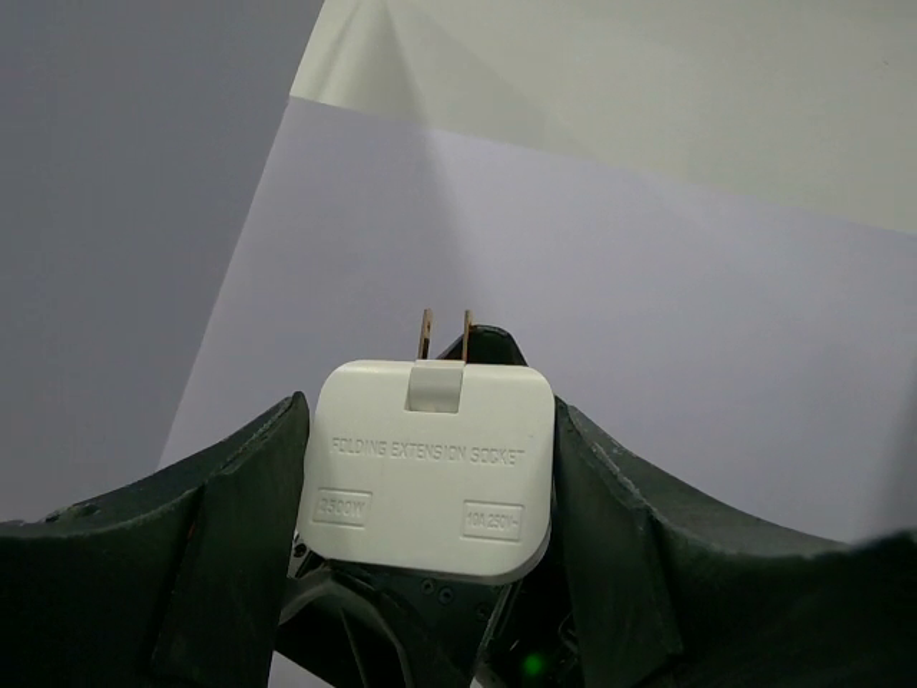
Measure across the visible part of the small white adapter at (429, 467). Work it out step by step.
Real span ≈ 5.1 cm
Edges: (420, 570), (439, 361)
Span in pixels = √((439 − 420)² + (570 − 361)²) = 210 px
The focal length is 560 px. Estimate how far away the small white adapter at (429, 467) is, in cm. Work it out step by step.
Depth = focal length × real span / span in pixels = 560 × 5.1 / 210 = 13.6 cm
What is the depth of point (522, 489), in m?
0.134
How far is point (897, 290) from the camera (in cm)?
74.6
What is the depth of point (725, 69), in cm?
86.9
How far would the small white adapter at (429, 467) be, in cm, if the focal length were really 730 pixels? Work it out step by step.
Depth = focal length × real span / span in pixels = 730 × 5.1 / 210 = 17.7 cm
